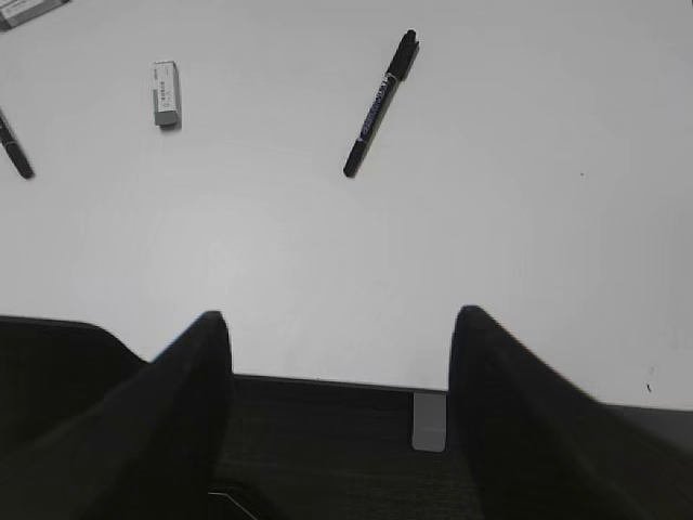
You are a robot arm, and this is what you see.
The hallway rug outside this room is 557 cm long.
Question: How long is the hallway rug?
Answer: 557 cm

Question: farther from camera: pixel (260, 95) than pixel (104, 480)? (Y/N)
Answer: Y.

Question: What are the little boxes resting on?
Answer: On a white tabletop.

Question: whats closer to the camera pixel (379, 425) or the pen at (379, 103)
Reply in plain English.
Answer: Between pixel (379, 425) and the pen at (379, 103), the one closer to the camera is the pen at (379, 103).

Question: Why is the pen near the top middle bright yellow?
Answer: It isn't; it's black.

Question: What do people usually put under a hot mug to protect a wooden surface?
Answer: A coaster.

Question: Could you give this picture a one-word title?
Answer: Workspace

